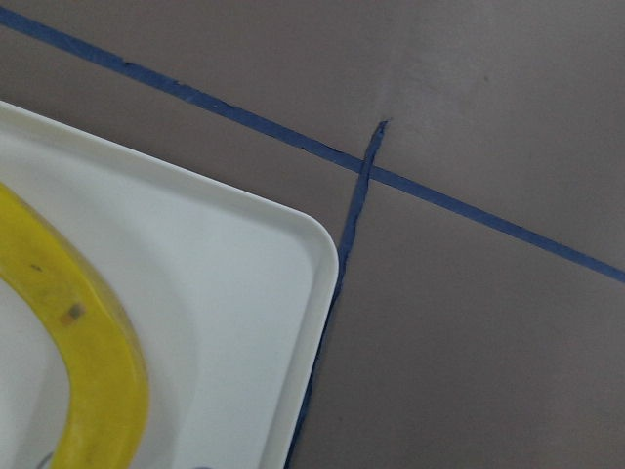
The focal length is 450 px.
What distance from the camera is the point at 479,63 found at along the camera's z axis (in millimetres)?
363

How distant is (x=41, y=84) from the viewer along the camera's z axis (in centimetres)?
25.3

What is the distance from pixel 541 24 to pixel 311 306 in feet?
1.049

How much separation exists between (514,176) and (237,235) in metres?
0.227

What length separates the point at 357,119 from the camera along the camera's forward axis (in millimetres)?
319

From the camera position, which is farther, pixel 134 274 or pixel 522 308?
pixel 522 308

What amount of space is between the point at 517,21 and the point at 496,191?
0.496ft

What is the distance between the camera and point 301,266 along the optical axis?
28.8 cm

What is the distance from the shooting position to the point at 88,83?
26.1cm

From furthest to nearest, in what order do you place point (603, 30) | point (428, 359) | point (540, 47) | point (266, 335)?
point (603, 30) → point (540, 47) → point (428, 359) → point (266, 335)

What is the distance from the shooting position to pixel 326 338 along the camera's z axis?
0.293 m

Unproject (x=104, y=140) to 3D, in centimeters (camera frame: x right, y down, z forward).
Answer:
(-11.6, -5.4, 25.2)

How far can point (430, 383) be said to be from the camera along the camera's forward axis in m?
0.315

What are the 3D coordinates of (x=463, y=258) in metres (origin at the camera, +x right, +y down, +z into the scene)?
(0.111, 0.016, 0.336)

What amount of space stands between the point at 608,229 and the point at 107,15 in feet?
1.363

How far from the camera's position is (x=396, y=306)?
0.313 m

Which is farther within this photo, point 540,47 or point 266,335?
point 540,47

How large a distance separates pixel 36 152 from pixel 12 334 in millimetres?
97

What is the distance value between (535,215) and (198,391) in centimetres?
28.5

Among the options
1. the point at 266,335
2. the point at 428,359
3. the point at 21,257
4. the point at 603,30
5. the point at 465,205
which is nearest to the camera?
the point at 21,257

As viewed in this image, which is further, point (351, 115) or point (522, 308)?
point (522, 308)

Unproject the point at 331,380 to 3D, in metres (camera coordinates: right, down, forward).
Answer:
(0.012, 0.092, 0.291)

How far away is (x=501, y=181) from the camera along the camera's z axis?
1.168 feet
